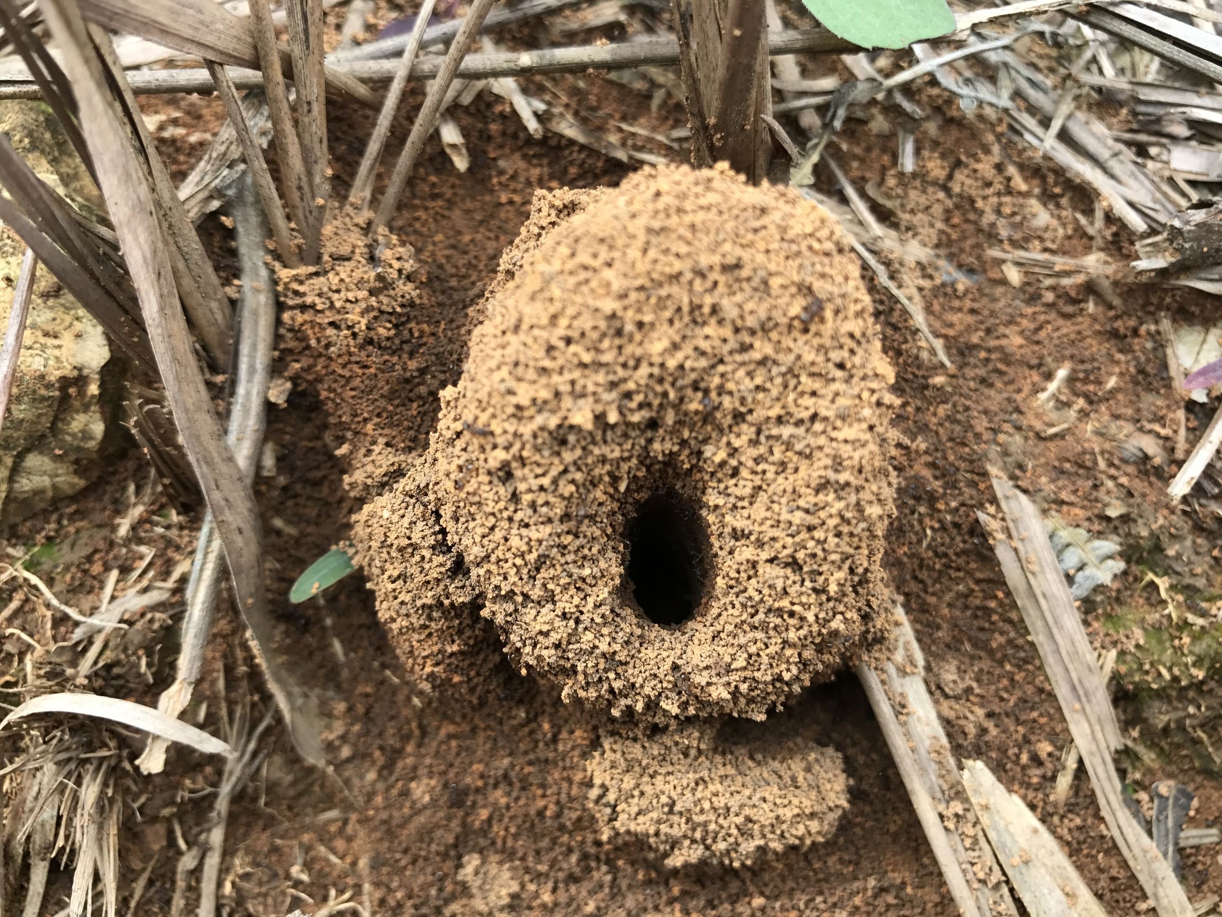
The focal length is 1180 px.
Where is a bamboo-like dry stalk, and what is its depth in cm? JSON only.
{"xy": [240, 448], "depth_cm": 24.2}
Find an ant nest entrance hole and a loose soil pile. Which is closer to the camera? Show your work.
Ant nest entrance hole: at (666, 558), depth ≈ 24.1 cm
Loose soil pile: at (657, 457), depth ≈ 19.9 cm
Depths: 19.9 < 24.1
Answer: loose soil pile
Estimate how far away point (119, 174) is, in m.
0.19
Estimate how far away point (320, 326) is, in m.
0.24
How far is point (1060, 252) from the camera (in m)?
0.26
